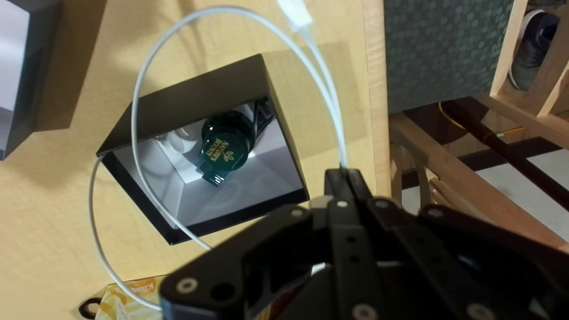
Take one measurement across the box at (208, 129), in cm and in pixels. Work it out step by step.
True span ≈ 15.5 cm
Endpoints: (190, 79), (242, 221)
Span in the image = √((242 - 190)² + (221 - 79)²) = 151 px
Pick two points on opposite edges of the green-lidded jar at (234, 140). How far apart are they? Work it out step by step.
True span ≈ 4.7 cm
Endpoints: (203, 140), (255, 141)
Span in the image = √((255 - 203)² + (141 - 140)²) = 52 px
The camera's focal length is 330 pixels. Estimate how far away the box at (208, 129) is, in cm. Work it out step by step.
Depth = focal length · true span / span in the image = 330 · 15.5 / 151 = 33.9 cm
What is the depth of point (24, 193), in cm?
40.4
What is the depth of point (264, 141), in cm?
39.9
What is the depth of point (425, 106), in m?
1.269
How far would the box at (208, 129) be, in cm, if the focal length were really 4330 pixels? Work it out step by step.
Depth = focal length · true span / span in the image = 4330 · 15.5 / 151 = 444.5 cm
